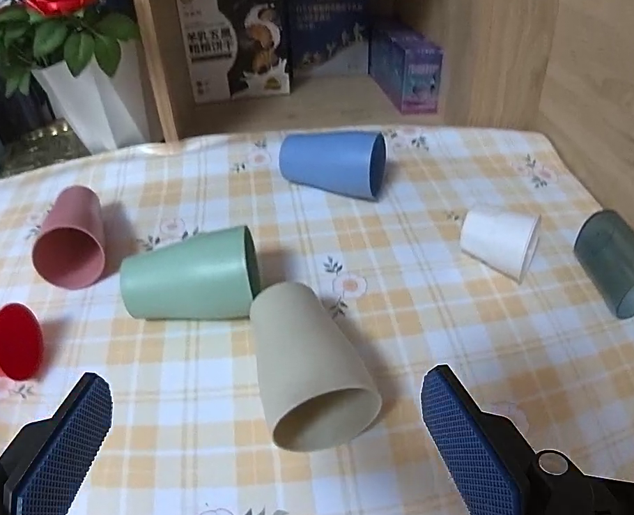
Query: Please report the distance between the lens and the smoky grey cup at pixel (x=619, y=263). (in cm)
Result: The depth is 33.6 centimeters.
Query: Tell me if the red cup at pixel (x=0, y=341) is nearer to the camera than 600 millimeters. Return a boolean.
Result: true
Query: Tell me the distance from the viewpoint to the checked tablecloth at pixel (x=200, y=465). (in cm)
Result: Close to 26.0 centimeters.
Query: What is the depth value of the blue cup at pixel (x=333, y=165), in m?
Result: Looks like 0.438 meters.
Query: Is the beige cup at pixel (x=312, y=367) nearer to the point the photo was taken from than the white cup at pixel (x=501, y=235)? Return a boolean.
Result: true
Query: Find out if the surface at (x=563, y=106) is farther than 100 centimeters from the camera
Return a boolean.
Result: false
